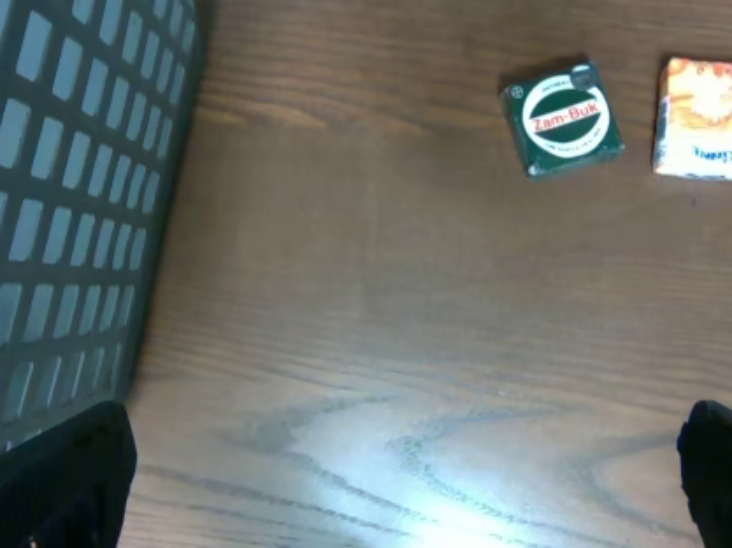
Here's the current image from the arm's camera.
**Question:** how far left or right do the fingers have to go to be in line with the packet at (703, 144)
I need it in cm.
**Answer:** right: 19.3 centimetres

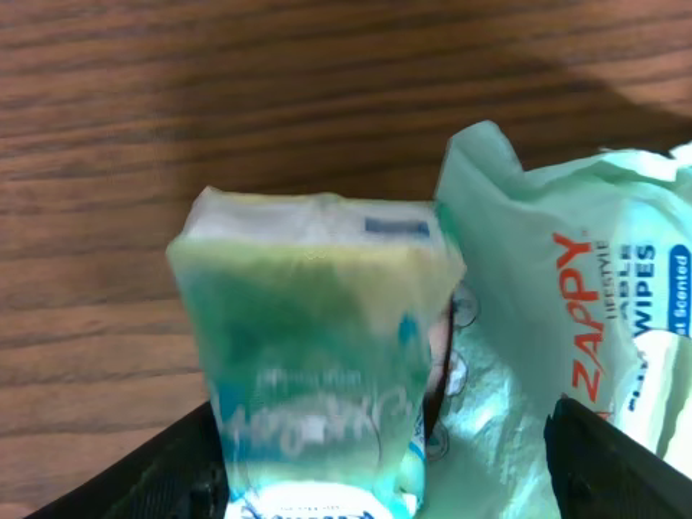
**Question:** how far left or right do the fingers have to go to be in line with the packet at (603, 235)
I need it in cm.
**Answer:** right: 4.3 centimetres

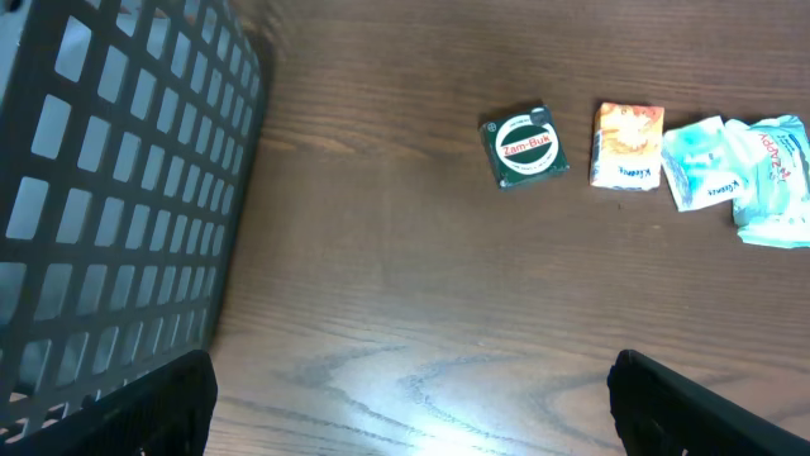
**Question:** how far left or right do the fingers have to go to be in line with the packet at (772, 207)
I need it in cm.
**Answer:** right: 30.6 centimetres

